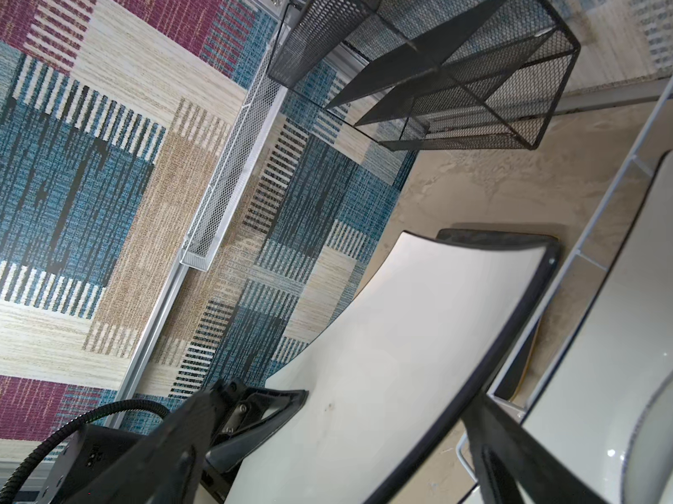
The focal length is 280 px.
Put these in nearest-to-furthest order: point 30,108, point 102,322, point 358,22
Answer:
1. point 358,22
2. point 30,108
3. point 102,322

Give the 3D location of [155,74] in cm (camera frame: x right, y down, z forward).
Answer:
(-33.7, -31.0, 52.7)

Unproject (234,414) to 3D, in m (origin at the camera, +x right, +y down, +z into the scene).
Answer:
(-0.092, 0.138, 0.259)

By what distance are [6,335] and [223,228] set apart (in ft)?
1.460

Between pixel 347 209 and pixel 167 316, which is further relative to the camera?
pixel 347 209

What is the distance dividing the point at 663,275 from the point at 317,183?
0.620 m

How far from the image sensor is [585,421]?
0.133m

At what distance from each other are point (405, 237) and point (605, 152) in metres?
0.311

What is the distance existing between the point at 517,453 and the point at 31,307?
785 mm

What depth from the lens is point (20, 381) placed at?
567mm

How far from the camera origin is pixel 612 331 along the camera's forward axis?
130 millimetres

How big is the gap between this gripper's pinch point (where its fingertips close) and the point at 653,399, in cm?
14.3

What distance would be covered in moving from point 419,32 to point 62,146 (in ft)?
2.117

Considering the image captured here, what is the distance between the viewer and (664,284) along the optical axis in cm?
12.5

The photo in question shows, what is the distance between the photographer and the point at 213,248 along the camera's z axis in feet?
1.809

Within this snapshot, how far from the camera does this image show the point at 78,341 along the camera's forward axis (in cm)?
58.7

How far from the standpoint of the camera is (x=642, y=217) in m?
0.130

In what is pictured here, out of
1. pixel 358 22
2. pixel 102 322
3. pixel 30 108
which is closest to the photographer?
pixel 358 22

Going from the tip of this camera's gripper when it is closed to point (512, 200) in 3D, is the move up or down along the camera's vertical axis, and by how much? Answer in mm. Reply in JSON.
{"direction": "up", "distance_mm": 125}

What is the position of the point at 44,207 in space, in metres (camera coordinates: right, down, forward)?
(-0.525, -0.076, 0.514)

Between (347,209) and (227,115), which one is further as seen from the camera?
(347,209)

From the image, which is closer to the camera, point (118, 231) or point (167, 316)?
point (118, 231)

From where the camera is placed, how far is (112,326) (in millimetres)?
604

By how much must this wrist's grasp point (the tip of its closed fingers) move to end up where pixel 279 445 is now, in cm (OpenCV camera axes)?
(-4.2, 8.5, 11.7)

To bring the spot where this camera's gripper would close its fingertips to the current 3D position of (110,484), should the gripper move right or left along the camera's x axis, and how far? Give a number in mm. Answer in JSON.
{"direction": "left", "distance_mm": 48}

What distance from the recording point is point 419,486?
0.408 m

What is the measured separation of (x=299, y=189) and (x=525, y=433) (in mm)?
648
